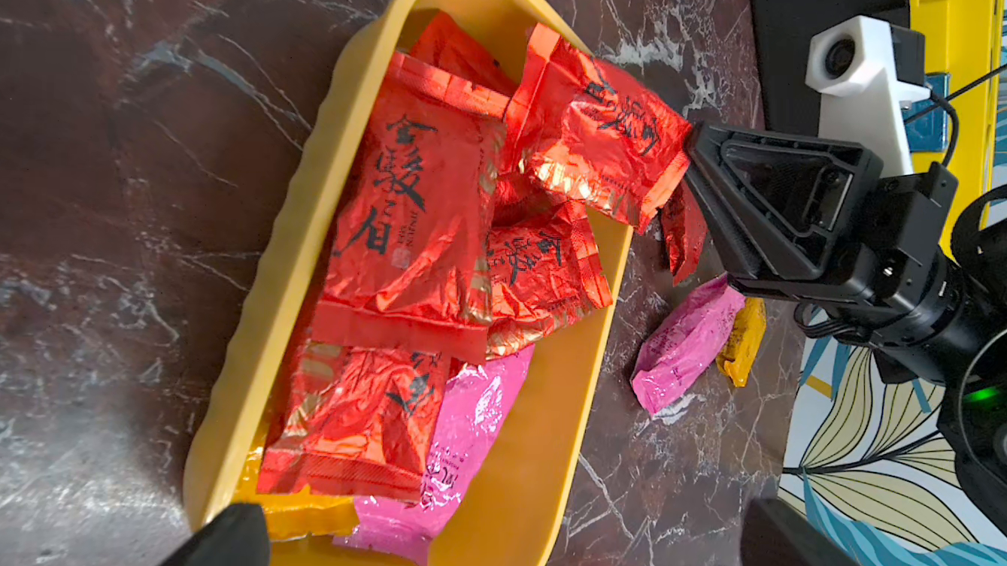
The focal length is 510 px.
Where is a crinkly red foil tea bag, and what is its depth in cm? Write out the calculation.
Location: (599, 142)
Edge pixels: (567, 197), (622, 71)
Apparent span = sqrt((622 - 567)^2 + (197 - 71)^2) = 137 px
Physical span: about 5.7 cm
Distance from the camera = focal length * physical span / apparent span = 510 * 5.7 / 137 = 21.2 cm
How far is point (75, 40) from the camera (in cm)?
15.9
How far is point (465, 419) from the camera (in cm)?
23.9
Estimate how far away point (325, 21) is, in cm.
21.4
